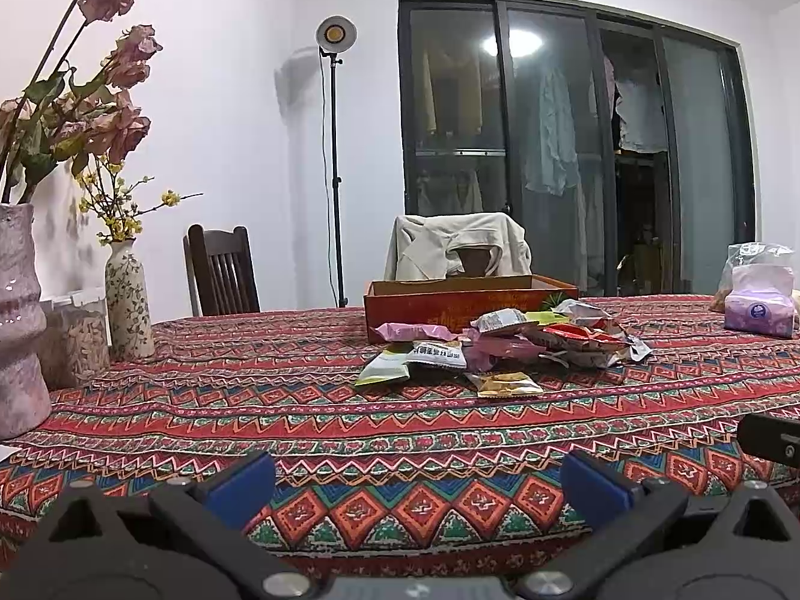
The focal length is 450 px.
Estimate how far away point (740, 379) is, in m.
0.410
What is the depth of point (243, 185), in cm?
145.8
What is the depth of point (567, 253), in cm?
274.7
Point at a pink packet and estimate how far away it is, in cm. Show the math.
Pixel: (394, 332)
Endpoints: (377, 332), (452, 332)
Apparent size = 452 − 377 = 75 px
Real size ≈ 9.1 cm
Depth = focal length × real size / apparent size = 450 × 9.1 / 75 = 54.6 cm
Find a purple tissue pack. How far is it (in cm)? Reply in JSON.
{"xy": [758, 305], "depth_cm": 59.5}
